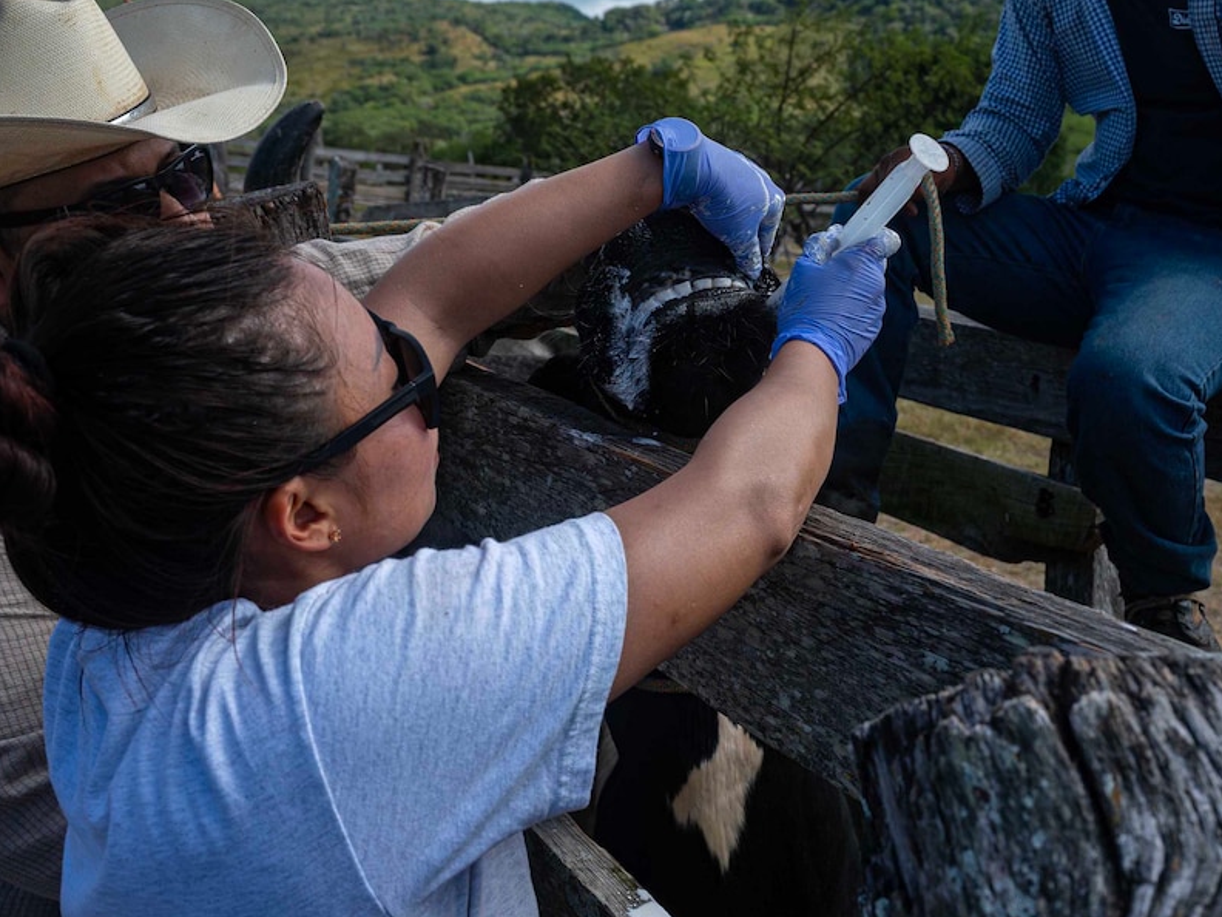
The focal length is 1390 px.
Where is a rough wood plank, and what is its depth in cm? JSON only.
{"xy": [985, 502], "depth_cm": 206.4}
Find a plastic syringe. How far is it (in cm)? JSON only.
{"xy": [894, 190], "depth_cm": 114.5}
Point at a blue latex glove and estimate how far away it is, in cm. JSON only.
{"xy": [837, 297], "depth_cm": 105.5}
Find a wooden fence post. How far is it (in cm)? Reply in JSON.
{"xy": [1147, 885], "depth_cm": 60.3}
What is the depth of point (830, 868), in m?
1.55
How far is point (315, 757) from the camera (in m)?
0.76
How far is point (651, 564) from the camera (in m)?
0.82
